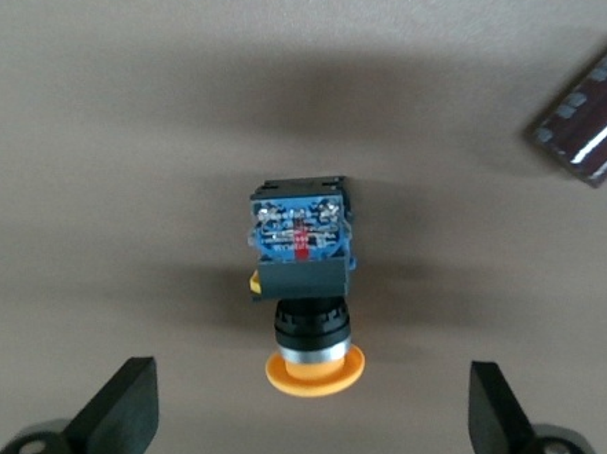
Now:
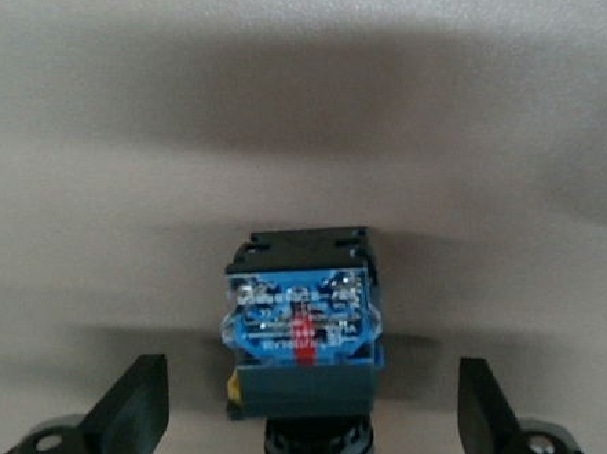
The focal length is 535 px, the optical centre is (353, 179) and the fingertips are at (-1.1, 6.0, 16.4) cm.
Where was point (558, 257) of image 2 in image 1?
[476, 199]
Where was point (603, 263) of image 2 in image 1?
[508, 202]
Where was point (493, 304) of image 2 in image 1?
[433, 236]
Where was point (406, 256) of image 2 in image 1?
[373, 200]
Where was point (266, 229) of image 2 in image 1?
[276, 178]
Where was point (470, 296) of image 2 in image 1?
[417, 231]
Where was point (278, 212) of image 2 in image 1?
[284, 167]
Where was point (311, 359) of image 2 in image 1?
[306, 257]
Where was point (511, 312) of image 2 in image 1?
[446, 242]
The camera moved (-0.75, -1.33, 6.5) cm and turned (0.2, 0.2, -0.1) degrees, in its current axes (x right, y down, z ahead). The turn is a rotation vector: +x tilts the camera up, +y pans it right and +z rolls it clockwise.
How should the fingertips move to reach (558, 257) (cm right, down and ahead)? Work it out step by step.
Same point in image 1: (476, 199)
Lens distortion: small
With the camera's turn undone = (476, 199) rotated by (-0.2, -0.2, 0.1) degrees = (474, 201)
Disparity in x = 474 − 558 = -84 px
Pixels from centre = 474 − 353 = 121 px
Depth = (focal length × move right − pixels from centre × move ahead) ÷ disparity = (535 × (-0.75) − 121 × 6.5) ÷ (-84) = (-401.25 − 786.5) ÷ (-84) = -1187.75 ÷ (-84) = 14.1 cm
Right of the camera = (x − centre x) × depth ÷ focal length = (558 − 353) × 14.1 ÷ 535 = 5.4 cm
Down from the camera = (y − centre y) × depth ÷ focal length = (257 − 179) × 14.1 ÷ 535 = 2.1 cm
Offset = (right, down, depth) − fingertips = (5.4, 2.1, 14.1) − (-1.1, 6.0, 16.4) = (6.5, -3.9, -2.3) cm
Is that point where the fingertips would close? no
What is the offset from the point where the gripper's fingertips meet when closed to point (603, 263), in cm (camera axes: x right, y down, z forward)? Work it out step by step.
Same point in image 1: (508, 202)
Lens distortion: small
With the camera's turn undone = (508, 202) rotated by (-0.2, -0.2, 0.1) degrees = (506, 204)
Disparity in x = 506 − 603 = -97 px
Pixels from centre = 506 − 353 = 153 px
Depth = (focal length × move right − pixels from centre × move ahead) ÷ disparity = (535 × (-0.75) − 153 × 6.5) ÷ (-97) = (-401.25 − 994.5) ÷ (-97) = -1395.75 ÷ (-97) = 14.4 cm
Right of the camera = (x − centre x) × depth ÷ focal length = (603 − 353) × 14.4 ÷ 535 = 6.7 cm
Down from the camera = (y − centre y) × depth ÷ focal length = (263 − 179) × 14.4 ÷ 535 = 2.3 cm
Offset = (right, down, depth) − fingertips = (6.7, 2.3, 14.4) − (-1.1, 6.0, 16.4) = (7.8, -3.7, -2.0) cm
Is that point where the fingertips would close? no
